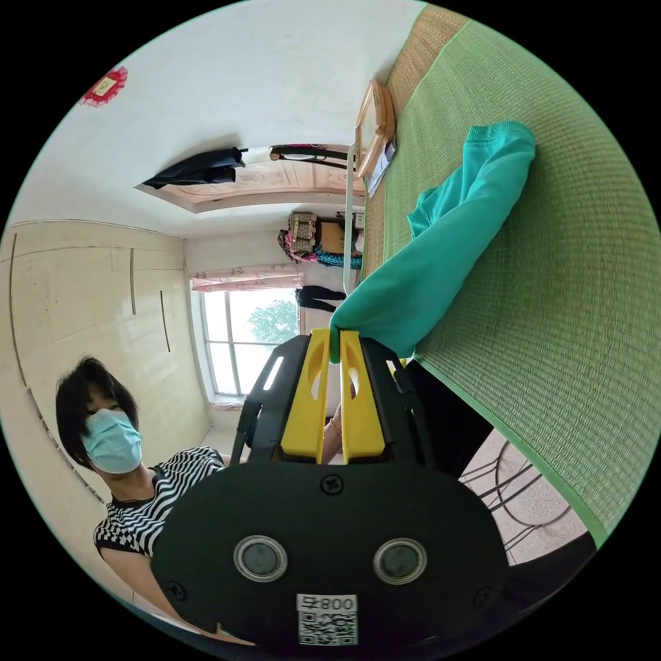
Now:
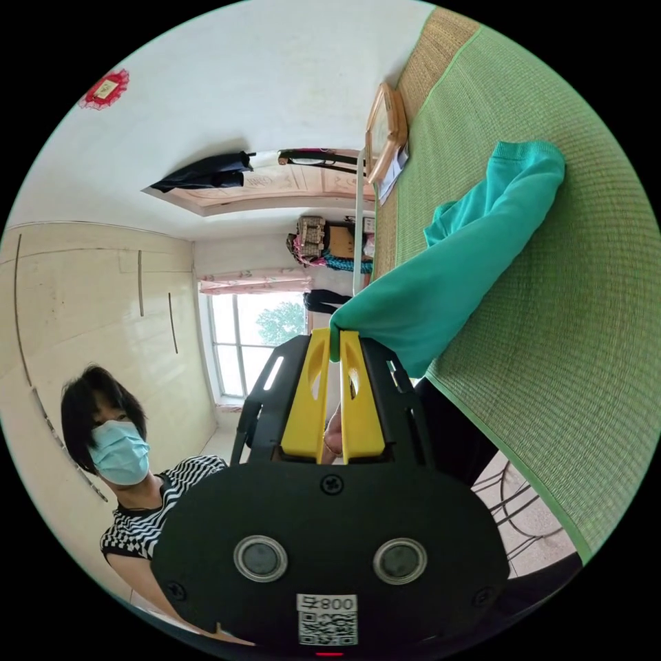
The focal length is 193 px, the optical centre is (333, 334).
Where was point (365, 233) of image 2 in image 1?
[356, 228]
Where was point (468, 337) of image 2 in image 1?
[452, 314]
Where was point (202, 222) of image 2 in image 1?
[194, 219]
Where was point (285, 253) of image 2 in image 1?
[277, 249]
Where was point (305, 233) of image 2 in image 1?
[296, 229]
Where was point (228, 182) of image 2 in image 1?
[220, 177]
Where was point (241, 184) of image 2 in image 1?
[233, 179]
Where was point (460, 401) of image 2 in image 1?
[447, 378]
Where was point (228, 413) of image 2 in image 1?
[222, 411]
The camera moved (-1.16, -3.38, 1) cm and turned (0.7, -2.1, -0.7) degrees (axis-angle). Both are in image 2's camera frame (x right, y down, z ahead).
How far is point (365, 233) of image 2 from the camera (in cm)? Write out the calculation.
In image 1: (356, 228)
Lens distortion: too large to triangulate
Estimated depth ≈ 226.1 cm
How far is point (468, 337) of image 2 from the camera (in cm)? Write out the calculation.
In image 1: (452, 314)
Lens distortion: too large to triangulate
Estimated depth ≈ 29.1 cm
